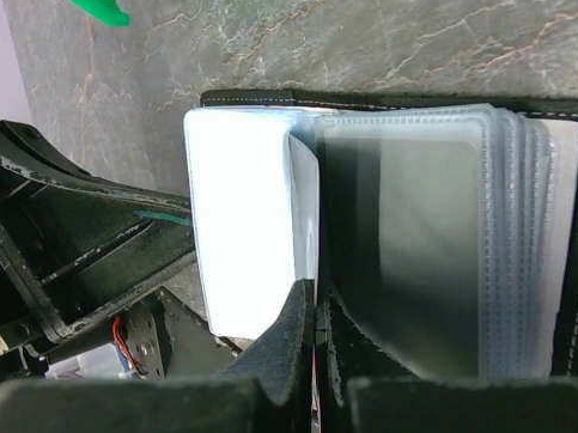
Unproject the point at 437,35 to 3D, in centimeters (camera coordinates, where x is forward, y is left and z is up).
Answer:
(11.2, -3.6, 4.3)

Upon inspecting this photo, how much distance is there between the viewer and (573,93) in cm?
9.0

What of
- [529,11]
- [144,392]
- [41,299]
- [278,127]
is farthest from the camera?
[41,299]

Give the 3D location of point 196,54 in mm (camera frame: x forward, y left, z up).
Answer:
(208, 39, 70)

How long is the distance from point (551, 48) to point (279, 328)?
82 mm

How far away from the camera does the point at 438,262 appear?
0.11 metres

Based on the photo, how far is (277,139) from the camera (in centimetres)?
15.8

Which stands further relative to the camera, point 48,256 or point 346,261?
point 48,256

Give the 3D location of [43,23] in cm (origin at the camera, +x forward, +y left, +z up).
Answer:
(40.4, 20.1, 15.8)

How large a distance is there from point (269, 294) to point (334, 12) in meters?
0.10

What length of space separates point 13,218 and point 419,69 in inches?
6.69

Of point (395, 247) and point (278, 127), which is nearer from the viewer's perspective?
point (395, 247)

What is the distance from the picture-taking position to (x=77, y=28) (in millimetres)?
334

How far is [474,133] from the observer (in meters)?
0.09

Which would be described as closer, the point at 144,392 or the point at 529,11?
the point at 144,392

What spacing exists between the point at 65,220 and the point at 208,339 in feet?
0.36

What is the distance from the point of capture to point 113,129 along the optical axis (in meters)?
0.33

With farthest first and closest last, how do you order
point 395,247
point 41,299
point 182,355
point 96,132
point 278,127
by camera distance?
point 96,132, point 182,355, point 41,299, point 278,127, point 395,247

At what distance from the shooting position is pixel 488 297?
102mm

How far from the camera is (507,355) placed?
0.10 m

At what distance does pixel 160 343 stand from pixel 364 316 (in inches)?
8.95

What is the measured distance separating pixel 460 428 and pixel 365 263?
10.2cm

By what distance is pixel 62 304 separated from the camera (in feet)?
0.64
